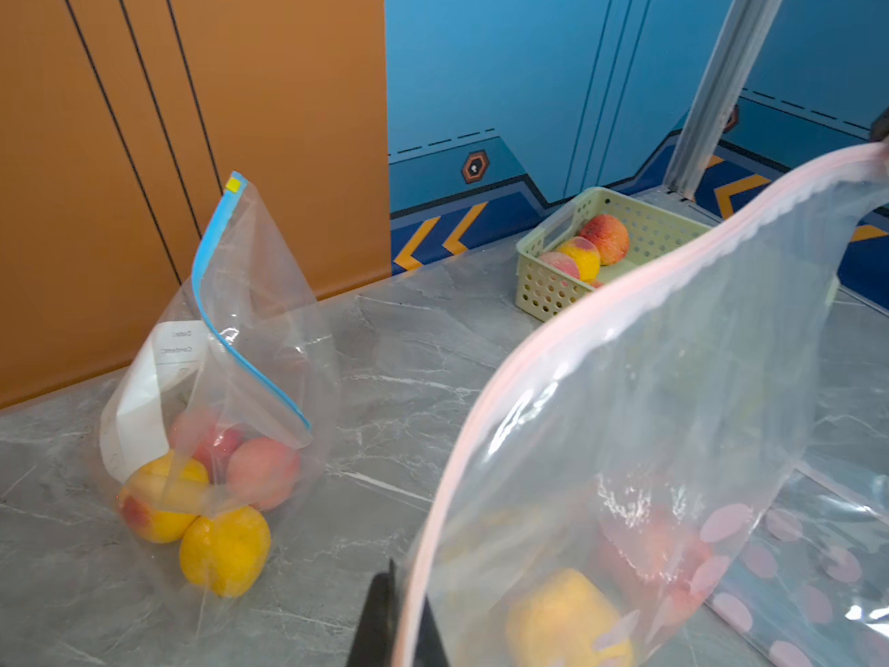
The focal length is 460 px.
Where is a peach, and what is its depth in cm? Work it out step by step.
Position in the image: (606, 232)
Endpoints: (592, 218), (623, 257)
Size in the image = √((623 - 592)² + (257 - 218)²) = 50 px
Actual size ≈ 6.5 cm
Distance = focal length × actual size / size in the image = 460 × 6.5 / 50 = 59.8 cm
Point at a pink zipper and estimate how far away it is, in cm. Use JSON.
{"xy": [864, 162], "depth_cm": 15.4}
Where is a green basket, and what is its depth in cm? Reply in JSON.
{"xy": [660, 230], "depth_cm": 61.4}
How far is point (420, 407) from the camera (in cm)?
49.5
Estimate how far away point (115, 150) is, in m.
0.428
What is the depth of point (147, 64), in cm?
40.1
